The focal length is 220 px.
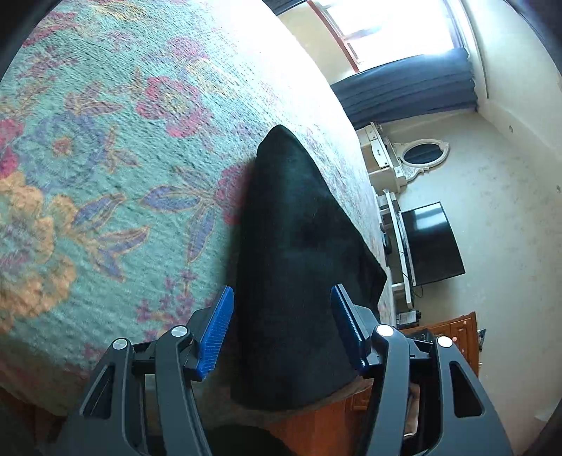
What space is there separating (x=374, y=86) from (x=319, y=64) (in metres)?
0.81

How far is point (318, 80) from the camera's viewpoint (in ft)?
2.72

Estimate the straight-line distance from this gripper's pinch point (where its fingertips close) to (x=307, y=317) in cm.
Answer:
4.1

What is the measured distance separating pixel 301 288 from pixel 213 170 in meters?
0.11

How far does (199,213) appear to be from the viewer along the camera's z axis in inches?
5.34

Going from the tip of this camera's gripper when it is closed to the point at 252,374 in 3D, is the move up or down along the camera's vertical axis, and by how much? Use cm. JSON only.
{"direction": "down", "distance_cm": 4.9}

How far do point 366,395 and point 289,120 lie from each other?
1679mm

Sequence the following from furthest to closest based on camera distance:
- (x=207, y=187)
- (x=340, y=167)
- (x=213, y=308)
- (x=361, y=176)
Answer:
(x=361, y=176), (x=340, y=167), (x=207, y=187), (x=213, y=308)

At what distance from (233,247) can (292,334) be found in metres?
0.07

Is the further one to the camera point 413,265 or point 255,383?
point 413,265

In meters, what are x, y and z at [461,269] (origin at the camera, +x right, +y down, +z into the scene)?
(1.487, 0.291, 1.294)

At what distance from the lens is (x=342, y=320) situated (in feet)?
0.30

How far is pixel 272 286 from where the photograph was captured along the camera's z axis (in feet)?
0.45

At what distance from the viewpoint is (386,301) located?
29.15 inches

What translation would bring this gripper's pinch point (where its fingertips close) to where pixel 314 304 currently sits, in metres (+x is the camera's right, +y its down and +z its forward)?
(0.026, 0.021, 0.033)

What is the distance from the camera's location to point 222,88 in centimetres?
18.8

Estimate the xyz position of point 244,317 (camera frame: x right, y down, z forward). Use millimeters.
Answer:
(-24, 52, 127)

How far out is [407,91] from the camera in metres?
2.14

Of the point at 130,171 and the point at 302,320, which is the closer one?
the point at 130,171

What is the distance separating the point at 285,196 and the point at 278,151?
0.05m

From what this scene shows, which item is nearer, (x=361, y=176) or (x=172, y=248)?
(x=172, y=248)

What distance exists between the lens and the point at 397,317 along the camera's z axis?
1.50m

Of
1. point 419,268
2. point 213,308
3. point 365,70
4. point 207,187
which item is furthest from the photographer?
point 365,70

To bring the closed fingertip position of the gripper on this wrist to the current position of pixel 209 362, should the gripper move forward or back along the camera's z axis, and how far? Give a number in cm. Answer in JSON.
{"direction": "back", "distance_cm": 6.0}

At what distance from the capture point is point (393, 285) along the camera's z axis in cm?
155.6

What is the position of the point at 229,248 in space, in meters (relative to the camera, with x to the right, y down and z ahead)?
(-0.038, 0.010, 0.152)

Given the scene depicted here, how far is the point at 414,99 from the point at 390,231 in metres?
2.10
